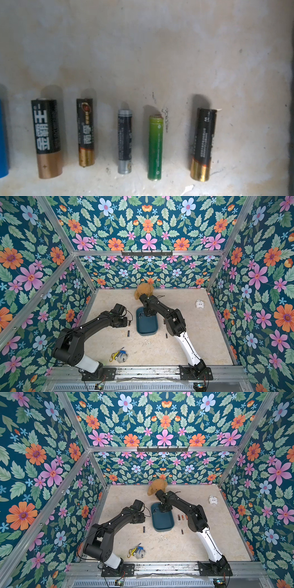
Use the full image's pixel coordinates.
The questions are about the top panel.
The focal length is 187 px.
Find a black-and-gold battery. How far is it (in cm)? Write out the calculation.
Pixel: (203, 145)
Endpoints: (198, 180), (207, 108)
Apparent size = sqrt((207 - 198)^2 + (180 - 108)^2) = 73 px
Actual size ≈ 4.8 cm
Distance from the camera = focal length * actual size / apparent size = 187 * 4.8 / 73 = 12.3 cm
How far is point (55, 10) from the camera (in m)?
0.121
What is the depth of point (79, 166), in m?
0.135
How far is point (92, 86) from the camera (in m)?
0.129
